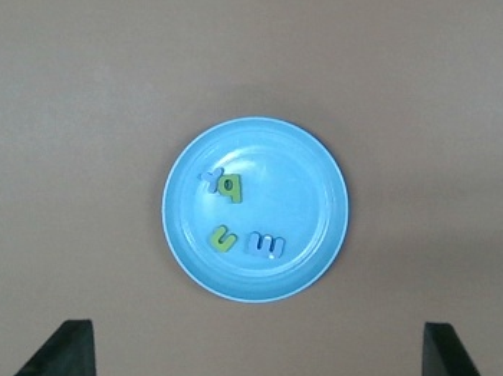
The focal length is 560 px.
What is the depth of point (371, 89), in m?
0.630
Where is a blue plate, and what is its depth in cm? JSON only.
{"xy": [255, 208], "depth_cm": 62.0}
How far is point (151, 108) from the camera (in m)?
0.619
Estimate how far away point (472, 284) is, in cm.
63.5
